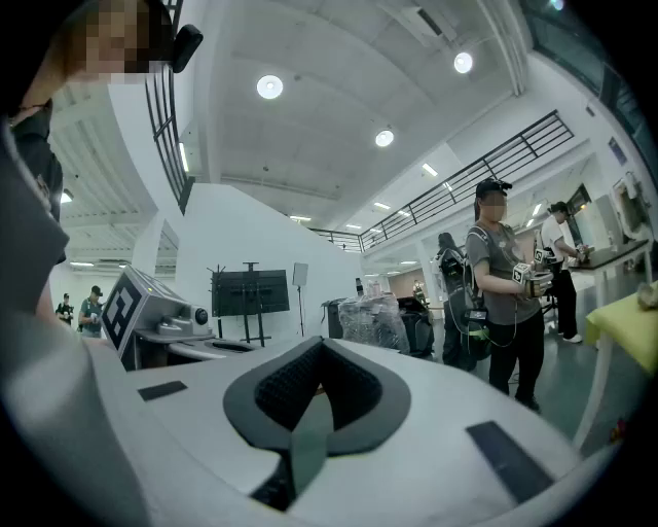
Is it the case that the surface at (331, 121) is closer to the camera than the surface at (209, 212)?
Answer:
No.
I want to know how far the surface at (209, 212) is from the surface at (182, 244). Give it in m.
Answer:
Around 0.78 m.
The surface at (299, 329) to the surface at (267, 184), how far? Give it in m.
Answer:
Around 5.50 m.
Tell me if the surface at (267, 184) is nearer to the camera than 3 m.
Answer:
No.
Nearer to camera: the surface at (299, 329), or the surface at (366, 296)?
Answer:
The surface at (366, 296).
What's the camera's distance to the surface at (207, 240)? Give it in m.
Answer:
Around 2.38 m.
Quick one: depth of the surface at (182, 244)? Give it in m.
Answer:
Around 2.17 m.
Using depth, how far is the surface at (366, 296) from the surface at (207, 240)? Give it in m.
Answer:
Around 2.77 m.
